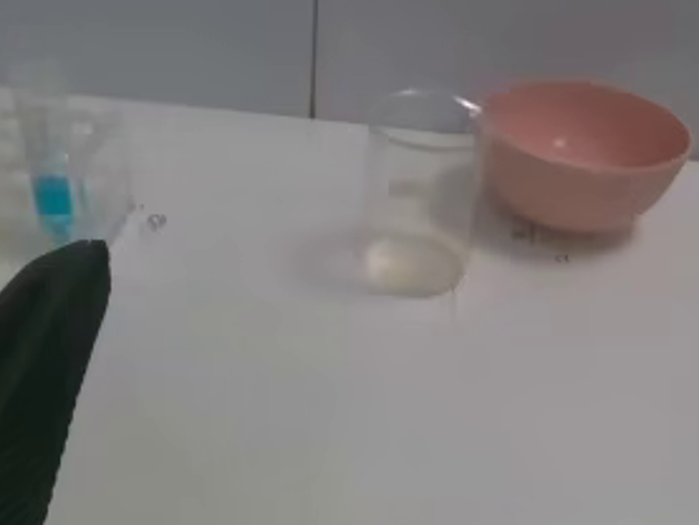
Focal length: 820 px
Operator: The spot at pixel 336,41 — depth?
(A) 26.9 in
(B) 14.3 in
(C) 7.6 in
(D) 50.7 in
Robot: A
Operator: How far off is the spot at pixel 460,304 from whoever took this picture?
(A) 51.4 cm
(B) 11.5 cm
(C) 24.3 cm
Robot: A
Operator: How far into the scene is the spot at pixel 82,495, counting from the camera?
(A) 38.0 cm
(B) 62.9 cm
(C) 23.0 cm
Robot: A
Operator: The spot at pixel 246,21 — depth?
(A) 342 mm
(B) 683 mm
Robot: B
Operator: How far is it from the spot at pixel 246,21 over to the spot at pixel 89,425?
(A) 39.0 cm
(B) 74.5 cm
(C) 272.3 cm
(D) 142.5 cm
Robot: A
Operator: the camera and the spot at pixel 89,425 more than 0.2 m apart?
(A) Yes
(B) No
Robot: A
